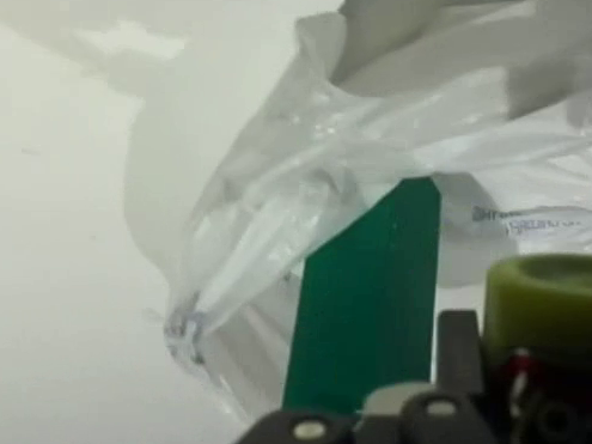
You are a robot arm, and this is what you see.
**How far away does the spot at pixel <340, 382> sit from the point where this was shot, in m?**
It's 0.250 metres away.

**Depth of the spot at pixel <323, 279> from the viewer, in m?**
I'd estimate 0.282 metres.

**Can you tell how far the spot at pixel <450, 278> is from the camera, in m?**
Depth: 0.359 metres.

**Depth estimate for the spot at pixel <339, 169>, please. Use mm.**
Depth: 267 millimetres.

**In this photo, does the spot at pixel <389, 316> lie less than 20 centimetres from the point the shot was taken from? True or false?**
false

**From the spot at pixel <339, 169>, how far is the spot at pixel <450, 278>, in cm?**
Roughly 11.3 centimetres in a straight line.

